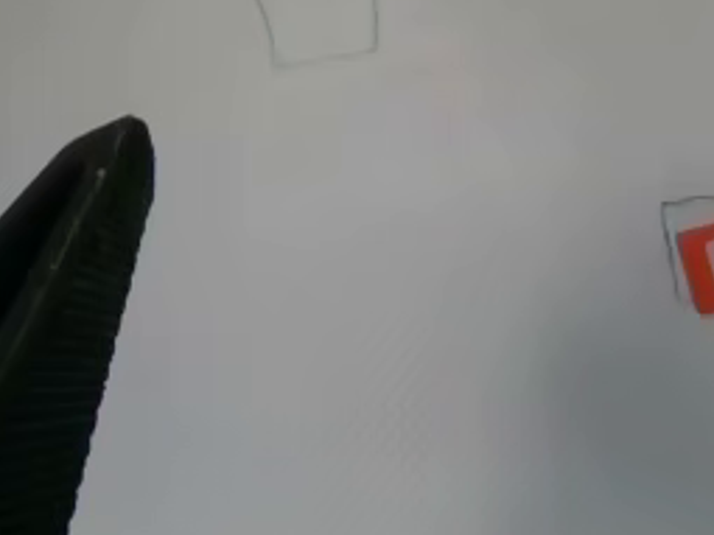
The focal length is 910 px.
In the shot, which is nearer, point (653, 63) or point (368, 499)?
point (653, 63)

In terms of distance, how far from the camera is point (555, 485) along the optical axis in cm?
33.6

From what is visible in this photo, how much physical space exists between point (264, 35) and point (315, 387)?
0.457 ft

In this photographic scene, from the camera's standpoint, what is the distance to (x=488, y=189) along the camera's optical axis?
336 mm

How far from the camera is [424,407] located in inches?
13.66

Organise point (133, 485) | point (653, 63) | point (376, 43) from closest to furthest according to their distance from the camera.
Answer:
1. point (653, 63)
2. point (376, 43)
3. point (133, 485)

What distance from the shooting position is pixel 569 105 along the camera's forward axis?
1.071 ft

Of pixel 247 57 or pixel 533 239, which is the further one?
pixel 247 57

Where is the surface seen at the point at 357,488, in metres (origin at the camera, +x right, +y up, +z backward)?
(0.001, -0.084, -0.355)

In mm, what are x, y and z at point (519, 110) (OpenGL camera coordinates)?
(61, 59, -331)

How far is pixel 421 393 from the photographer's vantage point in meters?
0.347

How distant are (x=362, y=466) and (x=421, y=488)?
2.4cm

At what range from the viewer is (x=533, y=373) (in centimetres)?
33.6

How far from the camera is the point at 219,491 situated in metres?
0.369

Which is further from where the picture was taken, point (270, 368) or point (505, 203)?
point (270, 368)

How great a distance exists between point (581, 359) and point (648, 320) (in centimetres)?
2.8

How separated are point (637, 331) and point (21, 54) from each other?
27.2 centimetres

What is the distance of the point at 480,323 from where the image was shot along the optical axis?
1.115ft

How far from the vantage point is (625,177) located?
12.72 inches

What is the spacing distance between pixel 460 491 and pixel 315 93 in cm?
16.1

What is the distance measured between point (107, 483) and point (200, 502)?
0.040m

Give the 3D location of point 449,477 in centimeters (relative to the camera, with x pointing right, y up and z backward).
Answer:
(3.6, -7.8, -34.6)

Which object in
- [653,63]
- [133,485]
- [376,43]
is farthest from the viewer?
[133,485]
